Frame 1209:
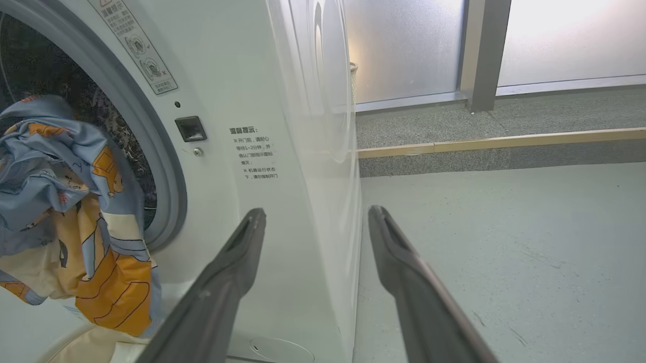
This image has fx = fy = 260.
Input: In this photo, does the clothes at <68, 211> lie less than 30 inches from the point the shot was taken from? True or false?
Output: True
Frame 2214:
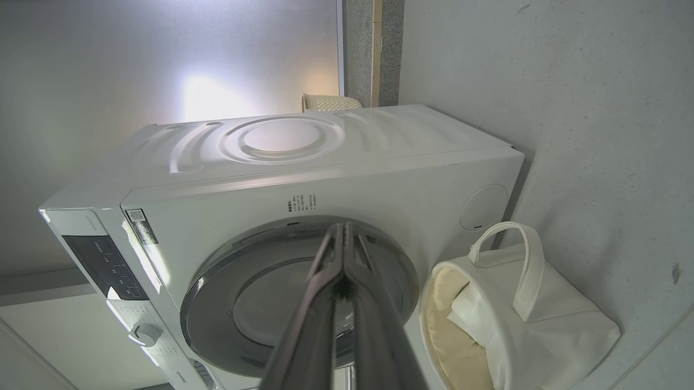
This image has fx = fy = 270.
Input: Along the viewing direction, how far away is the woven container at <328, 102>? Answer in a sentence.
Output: It's about 42.9 inches away.
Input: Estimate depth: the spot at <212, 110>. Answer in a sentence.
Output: I'd estimate 47.3 inches.
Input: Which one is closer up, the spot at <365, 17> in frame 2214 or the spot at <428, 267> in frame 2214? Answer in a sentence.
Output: The closer one is the spot at <428, 267> in frame 2214.
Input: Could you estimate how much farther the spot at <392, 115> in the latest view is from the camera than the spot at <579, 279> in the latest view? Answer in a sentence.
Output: It's 12.2 inches farther away.
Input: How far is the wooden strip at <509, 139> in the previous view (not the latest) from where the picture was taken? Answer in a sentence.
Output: It's about 32.4 inches away.
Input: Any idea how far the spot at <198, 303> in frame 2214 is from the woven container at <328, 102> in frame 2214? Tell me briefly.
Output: roughly 34.1 inches
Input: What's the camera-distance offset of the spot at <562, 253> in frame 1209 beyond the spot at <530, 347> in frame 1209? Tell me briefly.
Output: 5.4 inches, approximately.
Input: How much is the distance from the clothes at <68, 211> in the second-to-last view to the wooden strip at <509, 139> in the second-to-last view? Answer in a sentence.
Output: The distance is about 41.0 inches.
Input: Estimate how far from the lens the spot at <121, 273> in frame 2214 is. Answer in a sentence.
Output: The depth is 16.7 inches.
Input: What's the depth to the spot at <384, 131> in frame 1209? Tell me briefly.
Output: Around 38.9 inches.
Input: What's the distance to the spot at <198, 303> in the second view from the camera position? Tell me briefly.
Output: Somewhere near 18.5 inches.
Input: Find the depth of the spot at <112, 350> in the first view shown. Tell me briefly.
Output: Looks like 16.9 inches.
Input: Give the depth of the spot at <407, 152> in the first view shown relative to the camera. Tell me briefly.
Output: Around 35.1 inches.
